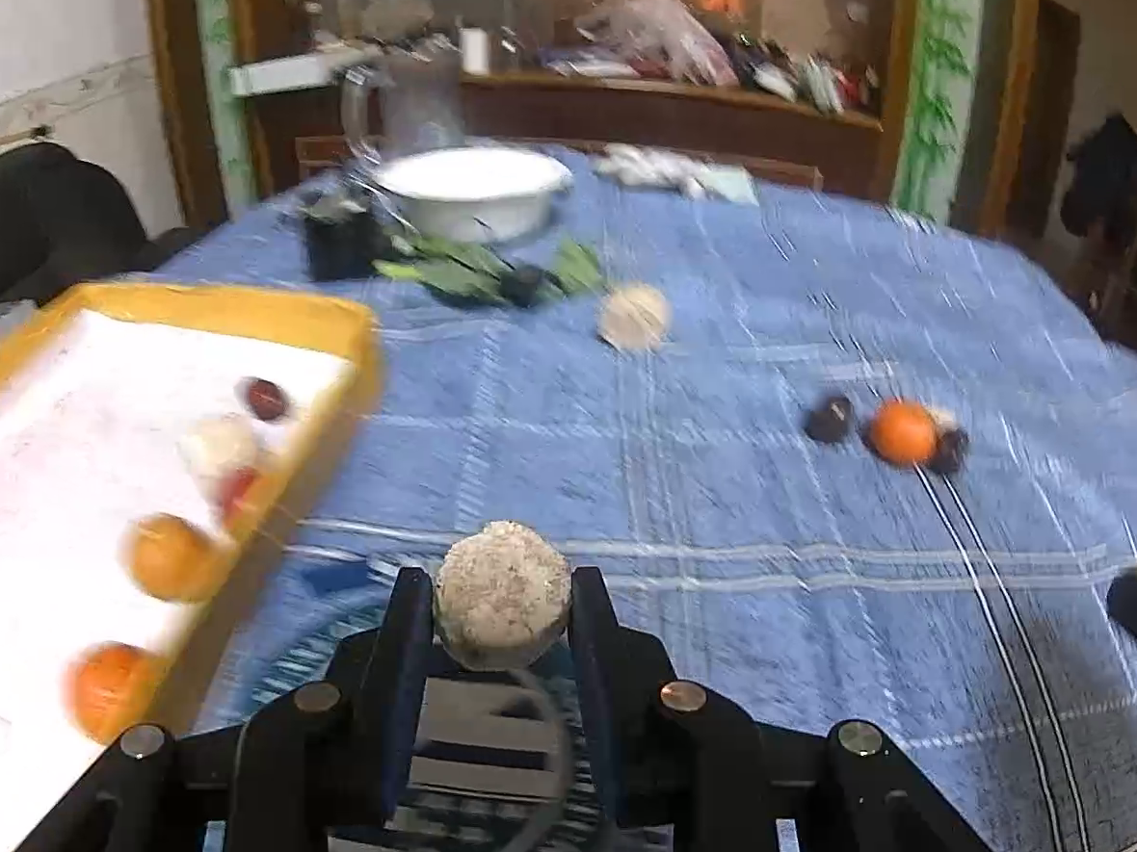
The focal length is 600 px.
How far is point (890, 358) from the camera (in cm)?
32.4
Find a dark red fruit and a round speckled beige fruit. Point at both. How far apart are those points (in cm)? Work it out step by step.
Dark red fruit: at (265, 399), depth ≈ 27.3 cm
Round speckled beige fruit: at (503, 608), depth ≈ 11.1 cm
Offset in the image plane ≈ 12.4 cm
Depth offset = 27.3 - 11.1 = 16.2 cm
Straight-line distance = √(offset in the image plane² + depth offset²) = √(12.4² + 16.2²) = 20.4 cm
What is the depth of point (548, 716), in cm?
16.7
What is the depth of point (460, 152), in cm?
49.6
